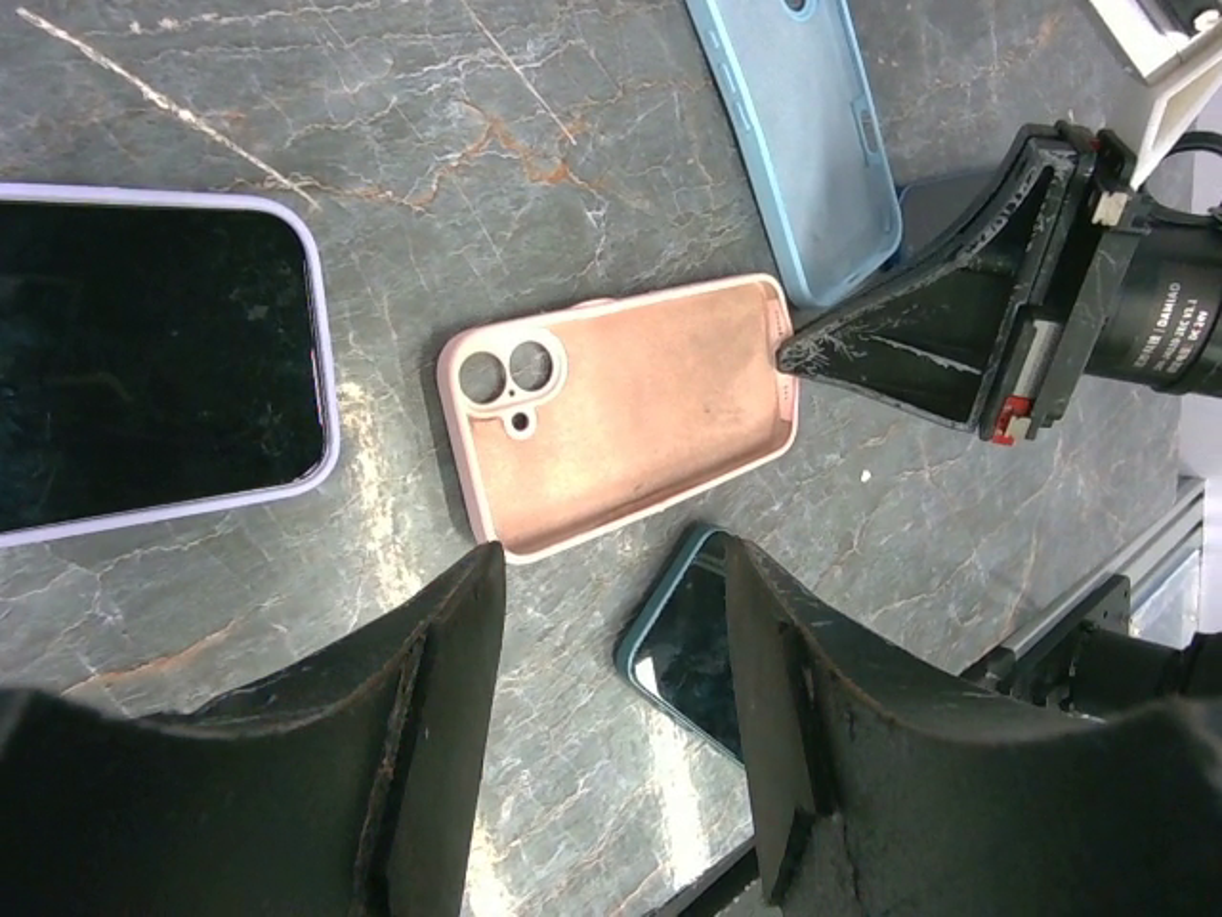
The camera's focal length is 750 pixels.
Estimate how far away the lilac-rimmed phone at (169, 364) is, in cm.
17.5
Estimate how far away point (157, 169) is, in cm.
17.8
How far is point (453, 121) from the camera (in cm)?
22.2
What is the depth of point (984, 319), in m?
0.266
